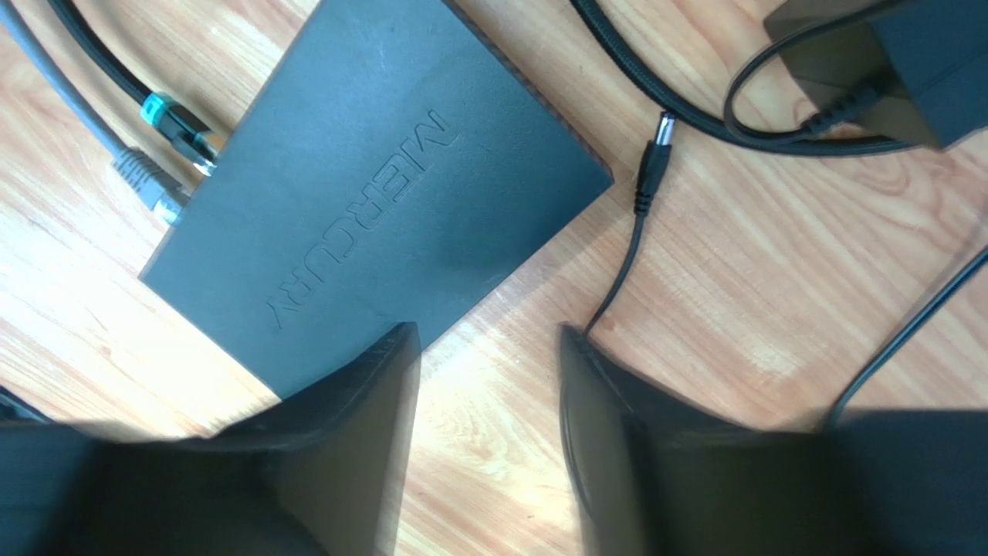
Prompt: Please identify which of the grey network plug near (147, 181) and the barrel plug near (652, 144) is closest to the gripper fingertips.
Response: the barrel plug

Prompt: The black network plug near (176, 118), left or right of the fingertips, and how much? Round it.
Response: 11 cm left

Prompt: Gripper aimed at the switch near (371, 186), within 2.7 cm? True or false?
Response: false

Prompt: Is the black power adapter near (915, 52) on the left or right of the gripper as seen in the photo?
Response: right

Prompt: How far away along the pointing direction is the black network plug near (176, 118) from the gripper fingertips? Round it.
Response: roughly 7 cm

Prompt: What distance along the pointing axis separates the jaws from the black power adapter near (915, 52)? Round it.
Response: roughly 2 cm

